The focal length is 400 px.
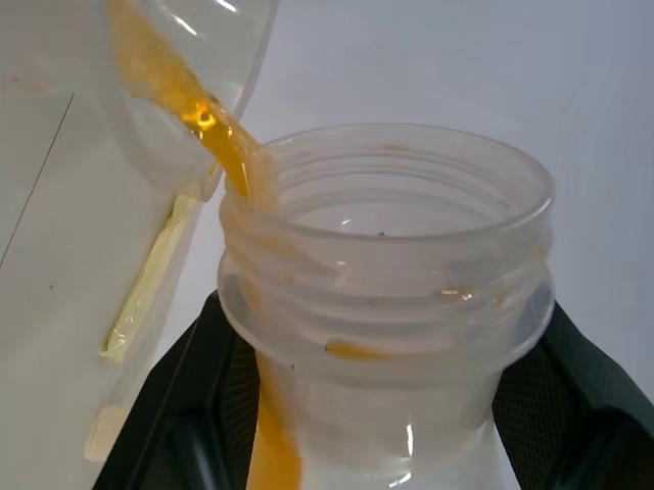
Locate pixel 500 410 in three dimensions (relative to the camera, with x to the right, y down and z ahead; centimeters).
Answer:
(3.4, 3.2, 7.6)

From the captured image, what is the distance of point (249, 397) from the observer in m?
0.072

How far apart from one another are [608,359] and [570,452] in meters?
0.016

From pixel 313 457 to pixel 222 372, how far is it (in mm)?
34

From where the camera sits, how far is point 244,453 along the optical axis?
71 millimetres

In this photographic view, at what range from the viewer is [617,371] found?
6.4 cm

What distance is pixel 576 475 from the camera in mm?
62

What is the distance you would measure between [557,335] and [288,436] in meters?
0.054

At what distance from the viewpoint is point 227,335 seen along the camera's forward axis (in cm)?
6.9

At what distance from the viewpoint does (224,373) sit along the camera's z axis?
0.063 meters

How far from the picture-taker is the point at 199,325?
71 mm

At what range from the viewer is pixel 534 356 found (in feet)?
0.224

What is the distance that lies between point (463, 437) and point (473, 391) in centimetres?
1.4

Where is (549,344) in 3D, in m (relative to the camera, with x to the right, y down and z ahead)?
(0.038, 0.017, 0.067)

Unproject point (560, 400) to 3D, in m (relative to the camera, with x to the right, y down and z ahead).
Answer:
(0.038, 0.025, 0.063)

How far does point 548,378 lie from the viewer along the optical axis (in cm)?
6.6

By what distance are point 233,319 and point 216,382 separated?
0.014m
